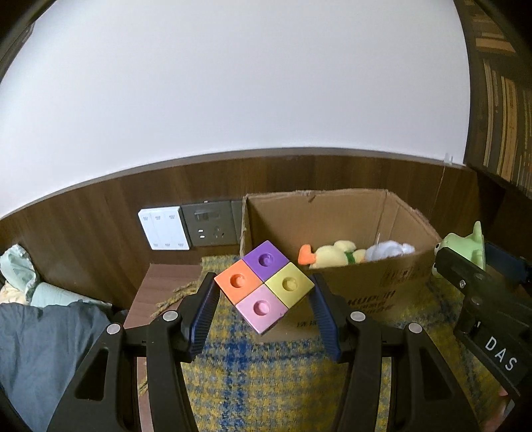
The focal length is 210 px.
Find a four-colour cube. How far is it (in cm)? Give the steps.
Pixel: (263, 284)
Endpoints: (236, 308), (288, 259)
Span in the image = sqrt((288 - 236)^2 + (308 - 259)^2) = 71 px
Physical span: about 3.9 cm
Depth = focal length * physical span / span in the image = 210 * 3.9 / 71 = 11.5 cm
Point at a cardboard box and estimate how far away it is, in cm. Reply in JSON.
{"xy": [362, 216], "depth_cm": 31.0}
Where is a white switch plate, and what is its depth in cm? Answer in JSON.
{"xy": [163, 224], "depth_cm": 33.5}
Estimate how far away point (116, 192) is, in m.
0.31
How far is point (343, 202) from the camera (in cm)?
29.5
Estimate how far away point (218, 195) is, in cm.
32.0
